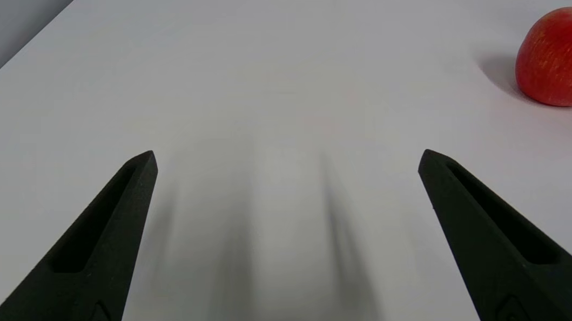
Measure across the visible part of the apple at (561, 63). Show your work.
True span ≈ 8.3 cm
Edge pixels: (561, 8), (561, 106)
Span in the image = 106 − 8 = 98 px
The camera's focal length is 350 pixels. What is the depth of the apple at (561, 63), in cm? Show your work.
Depth = focal length × true span / span in the image = 350 × 8.3 / 98 = 29.6 cm
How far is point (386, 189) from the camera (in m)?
0.238
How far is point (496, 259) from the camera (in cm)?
8.2
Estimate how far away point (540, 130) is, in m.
0.286
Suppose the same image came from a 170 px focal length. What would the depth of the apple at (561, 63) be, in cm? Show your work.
Depth = focal length × true span / span in the image = 170 × 8.3 / 98 = 14.4 cm
